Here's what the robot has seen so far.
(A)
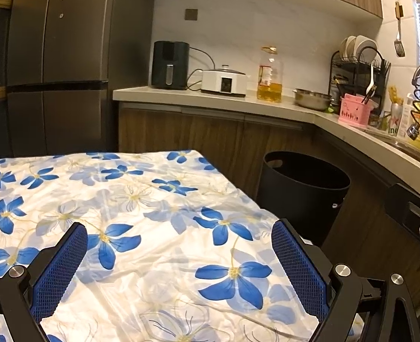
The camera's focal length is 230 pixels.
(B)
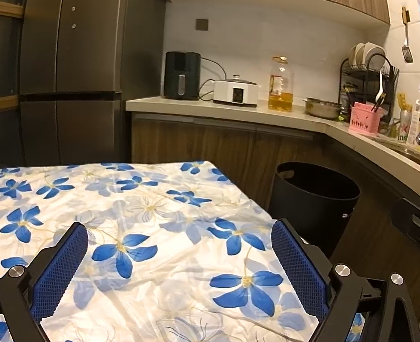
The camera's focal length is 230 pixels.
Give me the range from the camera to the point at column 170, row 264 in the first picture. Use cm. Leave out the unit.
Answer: 29.1
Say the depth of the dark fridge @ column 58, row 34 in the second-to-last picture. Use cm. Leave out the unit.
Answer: 75.4
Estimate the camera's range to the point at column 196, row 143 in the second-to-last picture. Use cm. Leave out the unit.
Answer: 108.1
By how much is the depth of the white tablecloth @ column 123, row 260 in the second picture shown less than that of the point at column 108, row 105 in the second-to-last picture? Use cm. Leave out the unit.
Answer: 67.7
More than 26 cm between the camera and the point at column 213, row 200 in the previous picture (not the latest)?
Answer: yes
